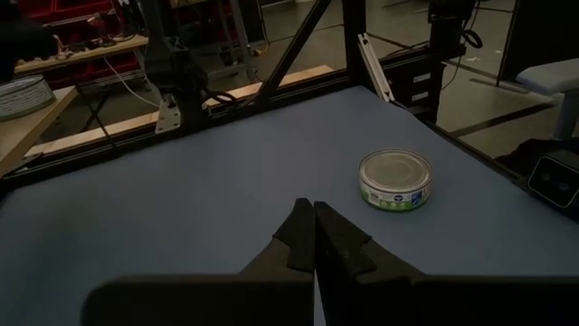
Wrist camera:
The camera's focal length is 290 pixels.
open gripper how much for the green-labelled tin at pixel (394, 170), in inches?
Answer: About 3.1 in.
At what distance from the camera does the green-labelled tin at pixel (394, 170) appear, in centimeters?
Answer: It's 35.1 cm away.
